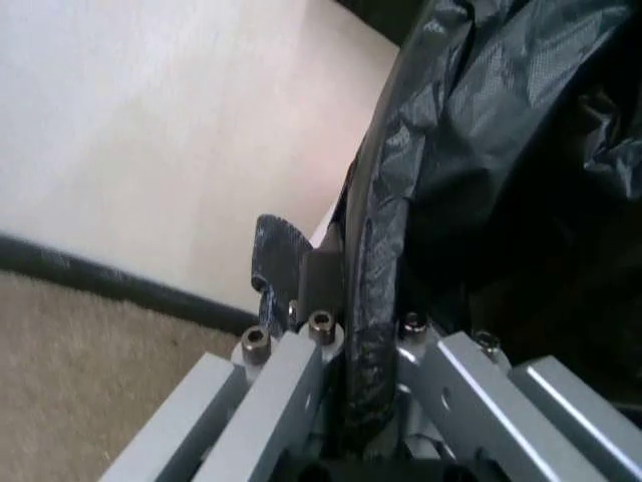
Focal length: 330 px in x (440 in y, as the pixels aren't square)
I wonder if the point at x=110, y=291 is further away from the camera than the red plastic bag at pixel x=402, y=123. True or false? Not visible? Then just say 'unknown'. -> unknown
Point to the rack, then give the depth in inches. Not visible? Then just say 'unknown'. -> unknown
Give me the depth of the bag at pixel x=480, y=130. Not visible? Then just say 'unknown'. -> Roughly 4.3 in.
